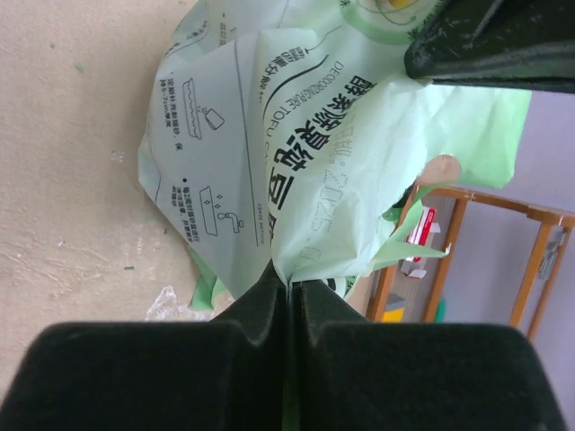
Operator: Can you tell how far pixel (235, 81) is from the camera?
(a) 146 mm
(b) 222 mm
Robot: a
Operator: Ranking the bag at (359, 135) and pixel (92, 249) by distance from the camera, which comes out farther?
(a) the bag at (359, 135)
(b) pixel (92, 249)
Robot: b
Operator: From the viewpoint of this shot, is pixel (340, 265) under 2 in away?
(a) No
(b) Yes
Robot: a
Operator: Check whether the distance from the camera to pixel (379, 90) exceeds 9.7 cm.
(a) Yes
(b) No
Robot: a
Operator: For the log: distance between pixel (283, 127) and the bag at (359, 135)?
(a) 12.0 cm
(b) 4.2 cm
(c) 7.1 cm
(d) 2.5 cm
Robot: d
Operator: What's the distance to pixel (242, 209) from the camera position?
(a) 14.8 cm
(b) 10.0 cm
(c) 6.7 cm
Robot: a
